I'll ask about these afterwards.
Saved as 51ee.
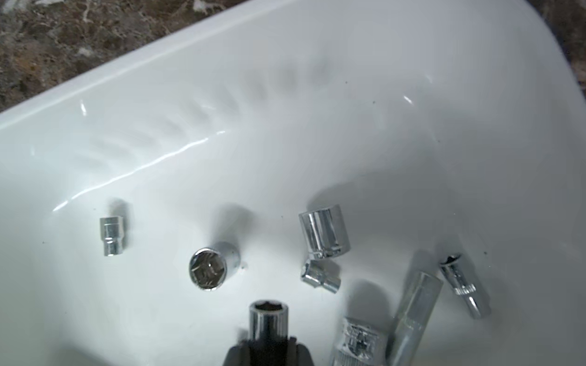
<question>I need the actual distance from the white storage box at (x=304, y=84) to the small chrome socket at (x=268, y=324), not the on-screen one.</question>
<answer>About 10.2 cm.</answer>
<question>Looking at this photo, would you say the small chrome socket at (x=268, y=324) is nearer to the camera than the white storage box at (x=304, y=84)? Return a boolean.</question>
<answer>True</answer>
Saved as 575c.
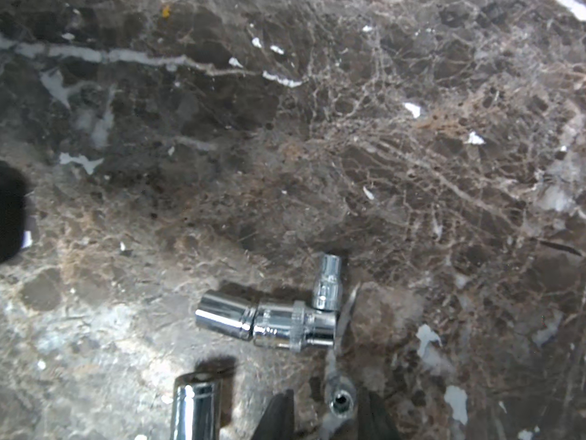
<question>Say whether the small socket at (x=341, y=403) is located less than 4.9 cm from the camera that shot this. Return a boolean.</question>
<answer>False</answer>
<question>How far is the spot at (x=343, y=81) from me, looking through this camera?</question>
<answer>About 13.4 cm.</answer>
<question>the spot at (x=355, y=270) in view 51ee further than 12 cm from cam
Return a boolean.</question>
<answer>True</answer>
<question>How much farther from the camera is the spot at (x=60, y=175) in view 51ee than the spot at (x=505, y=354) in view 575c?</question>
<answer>3.5 cm.</answer>
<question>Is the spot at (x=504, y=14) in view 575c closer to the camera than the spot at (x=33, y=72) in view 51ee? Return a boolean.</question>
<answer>True</answer>
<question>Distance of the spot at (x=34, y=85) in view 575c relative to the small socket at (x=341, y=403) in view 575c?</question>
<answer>About 17.9 cm.</answer>
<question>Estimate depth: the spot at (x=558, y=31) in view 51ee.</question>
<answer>About 16.2 cm.</answer>
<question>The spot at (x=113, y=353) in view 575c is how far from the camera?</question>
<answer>About 12.5 cm.</answer>
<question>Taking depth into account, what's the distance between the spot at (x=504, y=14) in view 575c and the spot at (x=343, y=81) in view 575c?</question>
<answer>About 8.0 cm.</answer>
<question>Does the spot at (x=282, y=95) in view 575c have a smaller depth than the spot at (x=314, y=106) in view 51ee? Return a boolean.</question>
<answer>True</answer>
